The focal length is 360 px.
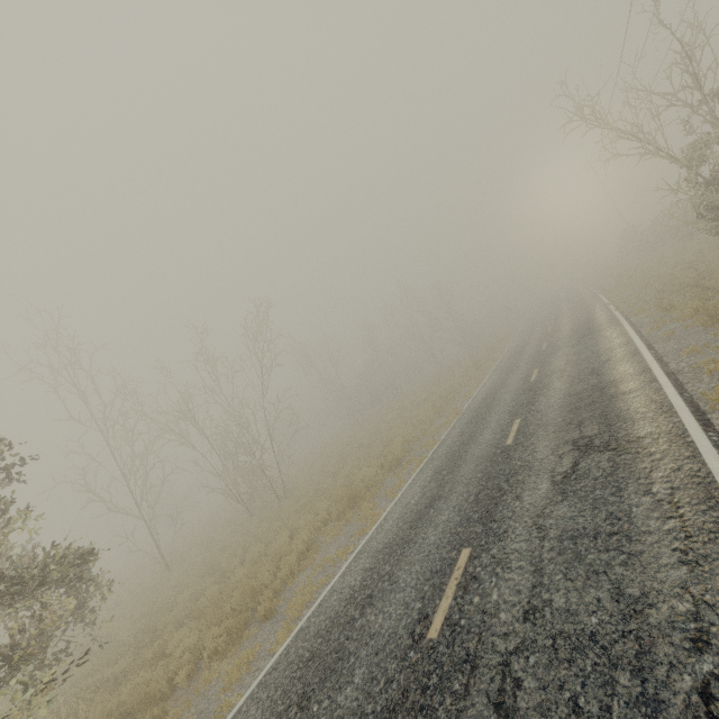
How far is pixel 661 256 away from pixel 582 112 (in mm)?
20323

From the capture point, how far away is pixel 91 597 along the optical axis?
10398mm

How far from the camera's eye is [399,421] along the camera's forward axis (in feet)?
76.7

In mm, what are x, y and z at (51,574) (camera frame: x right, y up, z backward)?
(-6031, -4208, -7031)

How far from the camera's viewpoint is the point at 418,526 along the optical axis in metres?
8.12

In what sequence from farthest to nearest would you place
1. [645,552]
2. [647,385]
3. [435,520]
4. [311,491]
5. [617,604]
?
[311,491] → [647,385] → [435,520] → [645,552] → [617,604]

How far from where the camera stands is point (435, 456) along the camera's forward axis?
1257cm

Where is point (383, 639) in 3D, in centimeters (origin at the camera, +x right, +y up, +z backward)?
(36, -412, -529)

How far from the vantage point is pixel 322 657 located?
5.74 meters

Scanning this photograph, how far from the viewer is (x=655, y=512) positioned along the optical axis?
4742 millimetres

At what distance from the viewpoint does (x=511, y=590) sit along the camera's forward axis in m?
4.79

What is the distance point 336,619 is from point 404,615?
173cm

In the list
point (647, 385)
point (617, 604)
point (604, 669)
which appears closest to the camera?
point (604, 669)

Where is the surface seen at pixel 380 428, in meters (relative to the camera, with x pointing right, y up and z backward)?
(1.43, -4.75, -24.73)

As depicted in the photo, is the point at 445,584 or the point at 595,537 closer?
the point at 595,537

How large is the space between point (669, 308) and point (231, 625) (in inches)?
698

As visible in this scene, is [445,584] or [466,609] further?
[445,584]

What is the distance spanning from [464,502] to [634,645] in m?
4.53

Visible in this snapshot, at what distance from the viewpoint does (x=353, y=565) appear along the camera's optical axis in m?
8.31

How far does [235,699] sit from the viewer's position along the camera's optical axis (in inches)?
247

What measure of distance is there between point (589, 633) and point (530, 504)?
109 inches

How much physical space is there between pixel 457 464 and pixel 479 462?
36.2 inches
